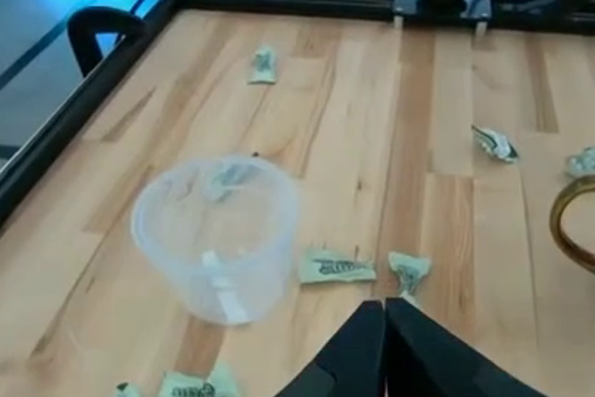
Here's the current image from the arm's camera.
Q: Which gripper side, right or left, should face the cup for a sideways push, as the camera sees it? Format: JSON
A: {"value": "left"}
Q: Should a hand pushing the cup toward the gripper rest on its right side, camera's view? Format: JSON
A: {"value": "no"}
